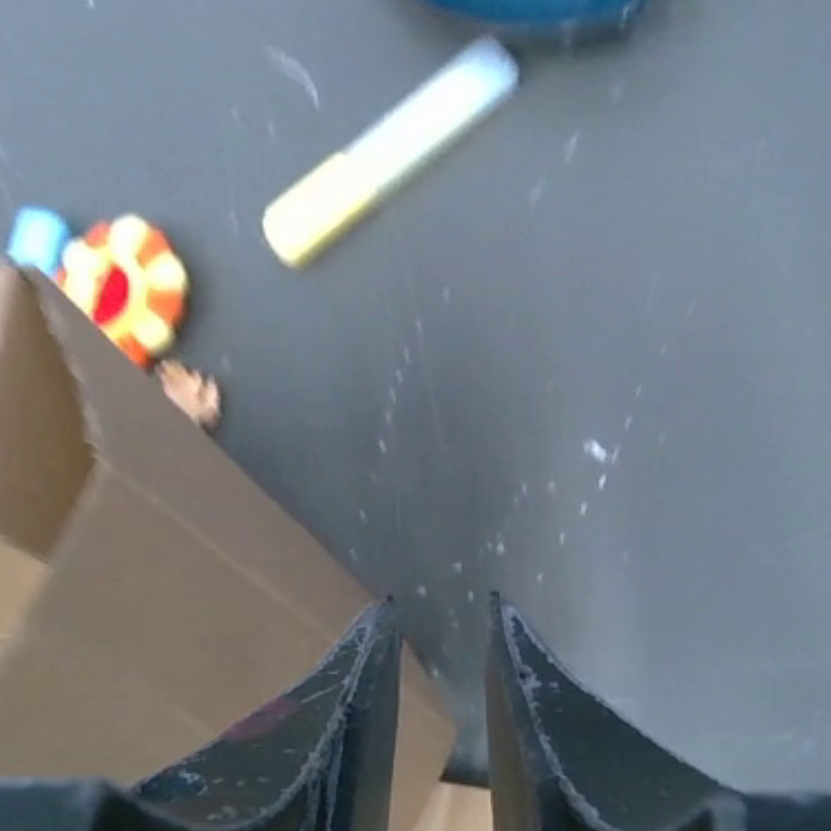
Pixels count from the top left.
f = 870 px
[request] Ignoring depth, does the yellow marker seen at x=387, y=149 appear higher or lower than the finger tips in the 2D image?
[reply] Higher.
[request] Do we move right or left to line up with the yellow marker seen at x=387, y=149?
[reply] Left.
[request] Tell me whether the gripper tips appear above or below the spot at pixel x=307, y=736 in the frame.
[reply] Above.
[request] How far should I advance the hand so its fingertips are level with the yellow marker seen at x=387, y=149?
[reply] 24.6cm.
